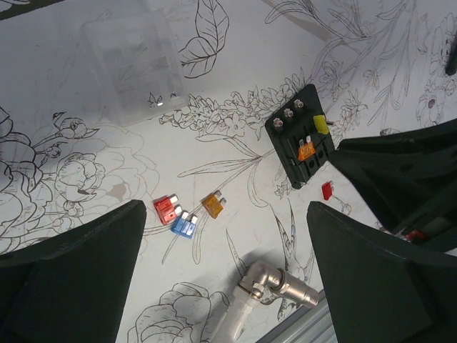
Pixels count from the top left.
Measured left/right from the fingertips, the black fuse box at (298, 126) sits 6.9 cm right.
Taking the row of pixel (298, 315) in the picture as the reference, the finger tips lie above it.
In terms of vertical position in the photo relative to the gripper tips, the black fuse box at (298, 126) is further up.
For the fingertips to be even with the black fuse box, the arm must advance 11.1 cm.
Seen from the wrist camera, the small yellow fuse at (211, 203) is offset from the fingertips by 0.8 cm left.
